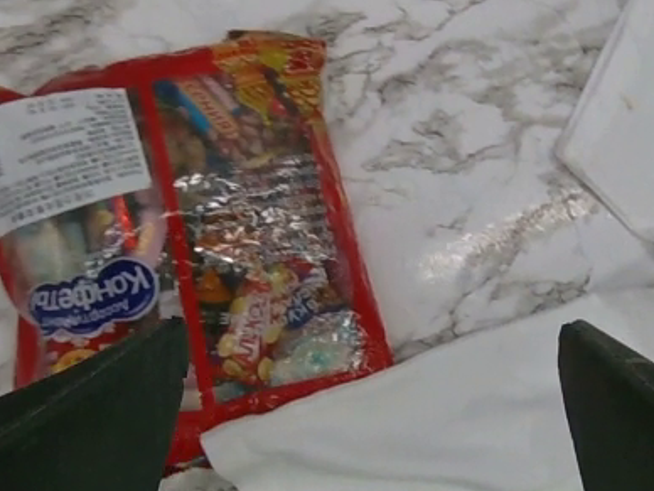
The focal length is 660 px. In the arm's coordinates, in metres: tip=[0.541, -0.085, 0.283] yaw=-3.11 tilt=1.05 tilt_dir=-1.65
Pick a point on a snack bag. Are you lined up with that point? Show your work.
Snack bag: pixel (149, 191)
Going straight down, the gripper lands at: (312, 348)
Gap right in the image ≈ -0.085 m
Gap up in the image ≈ 0.077 m
Image right, in the arm's axes = (cos(yaw), sin(yaw)) = (cos(-3.11), sin(-3.11)) = (-1.000, -0.032)
Image up, in the arm's axes = (-sin(yaw), cos(yaw)) = (0.032, -1.000)
Move = gap right × image right + gap up × image up = -0.085 × (-1.000, -0.032) + 0.077 × (0.032, -1.000) = (0.087, -0.074) m
New position = tip + move = (0.541, -0.085) + (0.087, -0.074) = (0.628, -0.159) m
Length of the move = √(0.087² + (-0.074)²) = 0.114 m
Lined up (within 0.02 m)? 0.114 ≥ 0.02, so no
